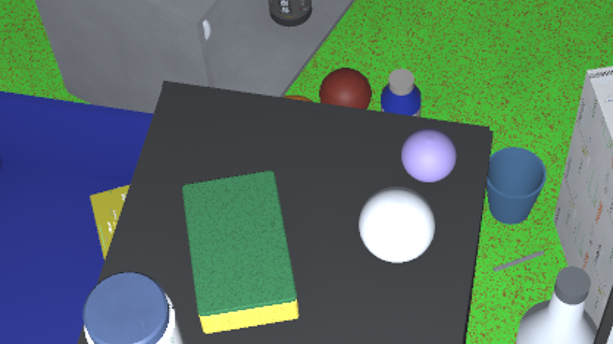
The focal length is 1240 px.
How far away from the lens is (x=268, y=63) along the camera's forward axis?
1643 millimetres

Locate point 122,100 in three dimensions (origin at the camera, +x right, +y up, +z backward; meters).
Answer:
(-0.234, 0.090, -1.568)

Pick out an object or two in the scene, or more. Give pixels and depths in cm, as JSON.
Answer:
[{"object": "ball", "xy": [428, 155], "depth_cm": 95.9}]

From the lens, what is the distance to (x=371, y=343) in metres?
0.922

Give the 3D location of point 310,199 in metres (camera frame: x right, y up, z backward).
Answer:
(0.003, -0.021, -0.989)

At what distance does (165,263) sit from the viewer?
96.4cm

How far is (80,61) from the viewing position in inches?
60.88

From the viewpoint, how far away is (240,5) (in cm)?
169.9

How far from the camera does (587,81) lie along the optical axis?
126.1 centimetres

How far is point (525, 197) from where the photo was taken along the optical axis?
4.721 ft

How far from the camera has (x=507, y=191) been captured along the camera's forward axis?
5.019ft
